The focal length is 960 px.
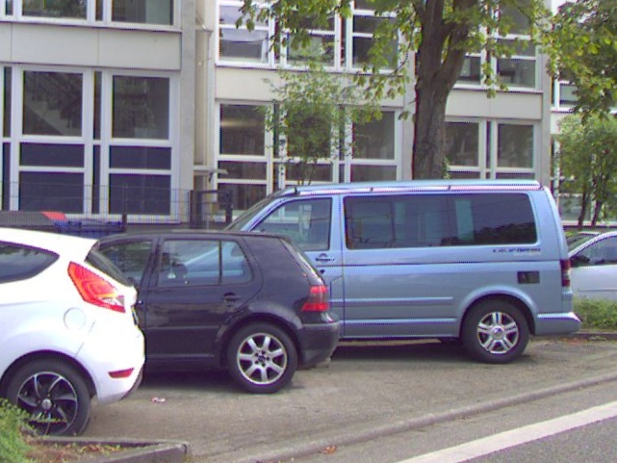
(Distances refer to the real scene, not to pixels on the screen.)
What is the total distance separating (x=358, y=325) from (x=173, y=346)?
9.66ft

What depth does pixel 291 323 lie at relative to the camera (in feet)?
29.2

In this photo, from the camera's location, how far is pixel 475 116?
28752 mm

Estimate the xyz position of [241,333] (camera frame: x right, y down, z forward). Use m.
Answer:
(-0.61, 0.88, 8.64)

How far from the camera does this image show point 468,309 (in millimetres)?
11120

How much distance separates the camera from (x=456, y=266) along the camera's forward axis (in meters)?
11.1

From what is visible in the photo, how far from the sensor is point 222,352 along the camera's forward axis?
28.5ft

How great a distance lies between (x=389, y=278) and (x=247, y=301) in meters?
2.73

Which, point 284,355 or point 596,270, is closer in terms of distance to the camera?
point 284,355

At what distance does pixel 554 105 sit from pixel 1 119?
65.4ft

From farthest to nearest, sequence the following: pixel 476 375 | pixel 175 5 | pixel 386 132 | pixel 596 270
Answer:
pixel 386 132 → pixel 175 5 → pixel 596 270 → pixel 476 375

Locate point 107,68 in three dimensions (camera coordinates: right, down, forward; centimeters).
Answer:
(-390, -307, 1836)

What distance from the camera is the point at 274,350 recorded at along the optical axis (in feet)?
28.5

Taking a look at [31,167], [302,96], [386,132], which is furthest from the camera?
[386,132]

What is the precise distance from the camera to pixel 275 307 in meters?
8.65

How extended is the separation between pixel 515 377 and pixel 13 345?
5259 mm

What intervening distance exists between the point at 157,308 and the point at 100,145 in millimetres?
10415

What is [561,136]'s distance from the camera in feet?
114

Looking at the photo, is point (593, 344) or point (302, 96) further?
point (302, 96)

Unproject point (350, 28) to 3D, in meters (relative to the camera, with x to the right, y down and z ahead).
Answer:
(1.00, -4.98, 25.09)

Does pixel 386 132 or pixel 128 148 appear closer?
pixel 128 148

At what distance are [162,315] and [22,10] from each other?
10999 millimetres

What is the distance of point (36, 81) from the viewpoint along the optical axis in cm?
2195
